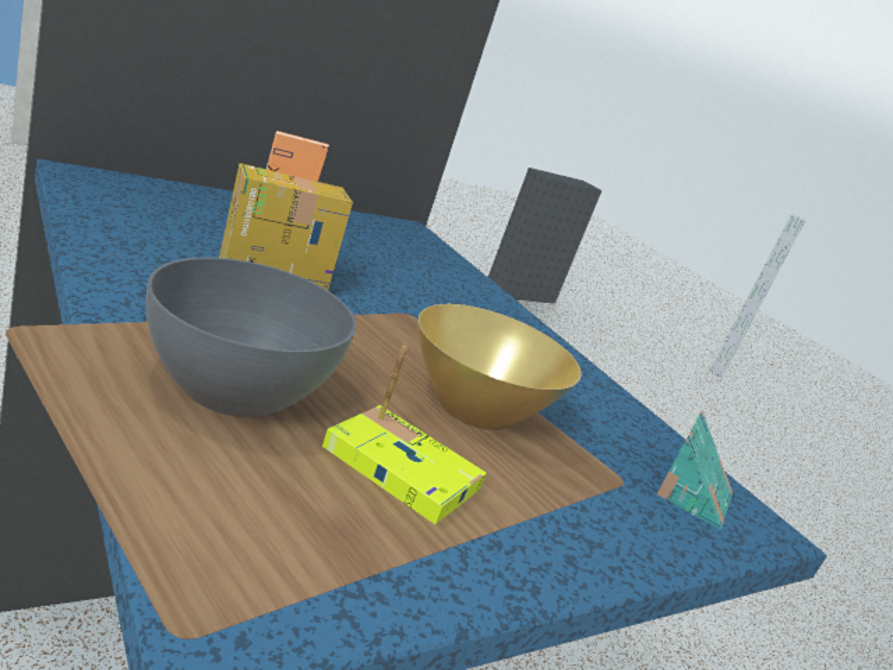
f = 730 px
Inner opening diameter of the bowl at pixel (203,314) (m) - 0.148 m
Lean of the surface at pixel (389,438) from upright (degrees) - 89 degrees
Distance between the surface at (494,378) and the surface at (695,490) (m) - 0.206 m
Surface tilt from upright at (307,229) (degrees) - 0 degrees
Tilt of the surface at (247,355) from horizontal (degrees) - 87 degrees
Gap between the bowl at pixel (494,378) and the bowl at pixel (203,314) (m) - 0.066 m
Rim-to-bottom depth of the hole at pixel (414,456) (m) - 0.003 m
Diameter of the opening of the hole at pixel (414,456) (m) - 0.014 m
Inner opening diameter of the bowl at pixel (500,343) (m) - 0.151 m
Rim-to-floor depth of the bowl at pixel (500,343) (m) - 0.062 m
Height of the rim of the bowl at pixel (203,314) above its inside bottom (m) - 0.074 m
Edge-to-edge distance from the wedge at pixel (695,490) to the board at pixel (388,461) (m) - 0.182 m
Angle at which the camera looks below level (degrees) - 22 degrees
